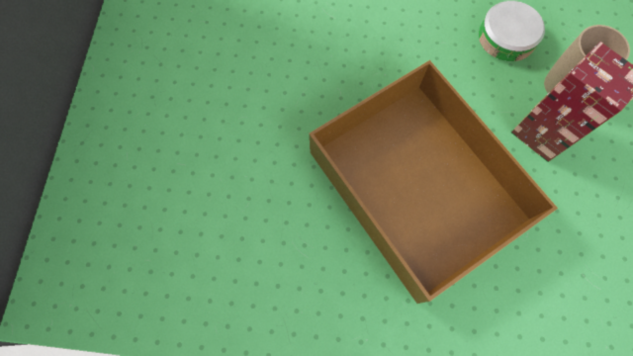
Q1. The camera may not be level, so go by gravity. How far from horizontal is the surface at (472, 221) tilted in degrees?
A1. 0

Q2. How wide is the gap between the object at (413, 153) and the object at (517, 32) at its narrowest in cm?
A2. 11.4

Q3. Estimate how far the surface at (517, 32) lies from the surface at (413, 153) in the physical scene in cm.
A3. 23.1

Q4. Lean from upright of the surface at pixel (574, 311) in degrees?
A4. 90

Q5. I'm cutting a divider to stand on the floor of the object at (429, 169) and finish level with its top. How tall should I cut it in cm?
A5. 6.1

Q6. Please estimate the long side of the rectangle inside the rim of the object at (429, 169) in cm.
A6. 23.1

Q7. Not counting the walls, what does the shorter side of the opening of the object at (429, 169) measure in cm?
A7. 18.0

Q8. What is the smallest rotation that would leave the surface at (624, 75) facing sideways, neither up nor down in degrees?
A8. 90

